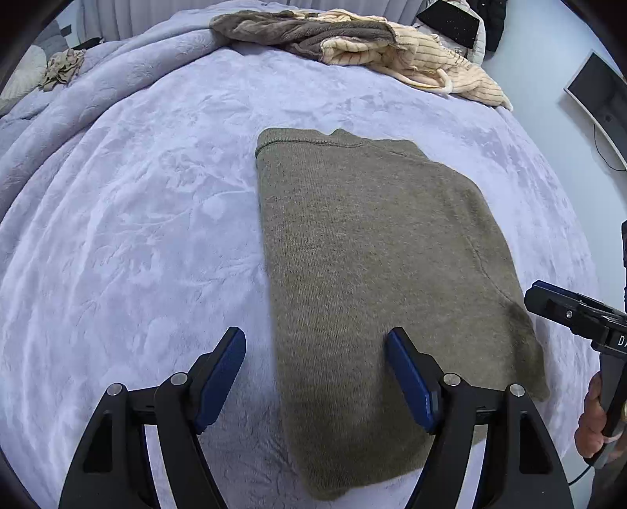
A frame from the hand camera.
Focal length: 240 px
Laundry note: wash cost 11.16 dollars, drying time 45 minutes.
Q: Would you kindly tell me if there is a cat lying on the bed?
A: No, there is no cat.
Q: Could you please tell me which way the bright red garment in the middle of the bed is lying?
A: The garment in the middle of the bed is olive-brown, not bright red, and it lies with its neckline toward the far side of the bed.
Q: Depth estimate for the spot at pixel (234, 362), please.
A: 10.1 cm
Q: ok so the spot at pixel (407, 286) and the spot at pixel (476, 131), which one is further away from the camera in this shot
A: the spot at pixel (476, 131)
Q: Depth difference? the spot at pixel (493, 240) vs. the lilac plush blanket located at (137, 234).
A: 2.4 cm
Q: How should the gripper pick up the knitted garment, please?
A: Pinch a fold gently and lift slowly.
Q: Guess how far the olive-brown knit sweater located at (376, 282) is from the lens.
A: 14.6 cm
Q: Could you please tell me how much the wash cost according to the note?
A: The wash cost 11.16 dollars.
